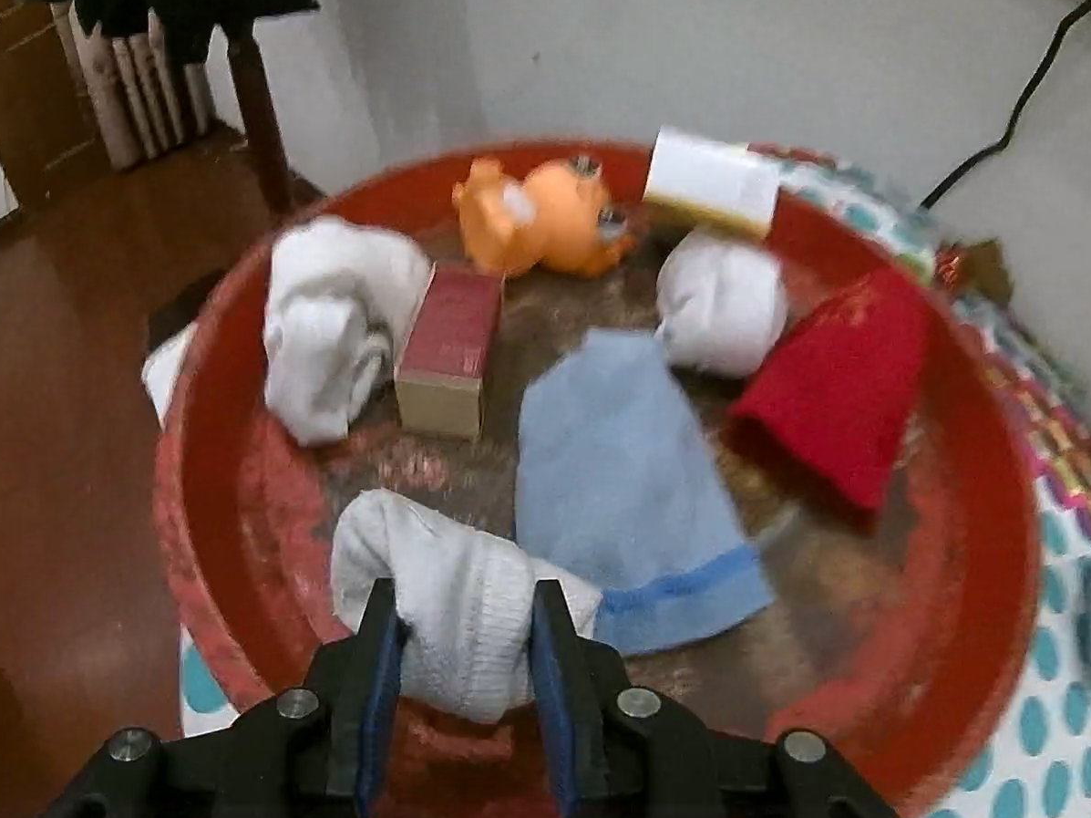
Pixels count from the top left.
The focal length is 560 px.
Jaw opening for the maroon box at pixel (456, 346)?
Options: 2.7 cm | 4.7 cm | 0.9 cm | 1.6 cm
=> 2.7 cm
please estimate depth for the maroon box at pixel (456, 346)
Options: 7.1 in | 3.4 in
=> 7.1 in
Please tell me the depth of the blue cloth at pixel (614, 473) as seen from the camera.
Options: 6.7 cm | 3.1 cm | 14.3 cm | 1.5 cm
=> 14.3 cm
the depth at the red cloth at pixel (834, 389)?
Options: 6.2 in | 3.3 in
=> 6.2 in
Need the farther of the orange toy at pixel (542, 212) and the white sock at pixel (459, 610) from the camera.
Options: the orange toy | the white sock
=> the orange toy
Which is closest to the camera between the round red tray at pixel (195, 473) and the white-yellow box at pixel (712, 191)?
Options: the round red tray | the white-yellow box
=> the round red tray
